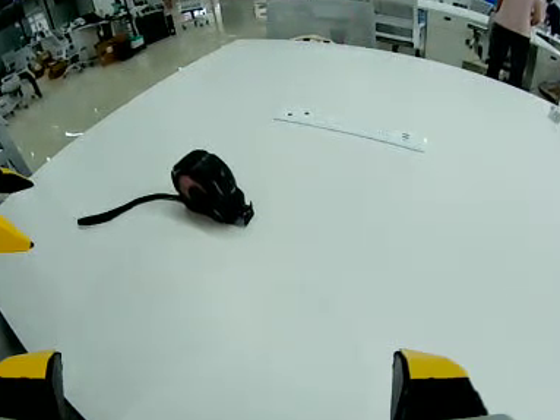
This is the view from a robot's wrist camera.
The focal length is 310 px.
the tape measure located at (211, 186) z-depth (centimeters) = 36
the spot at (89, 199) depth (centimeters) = 45
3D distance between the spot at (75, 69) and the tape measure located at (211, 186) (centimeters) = 551
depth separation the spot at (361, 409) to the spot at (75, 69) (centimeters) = 381
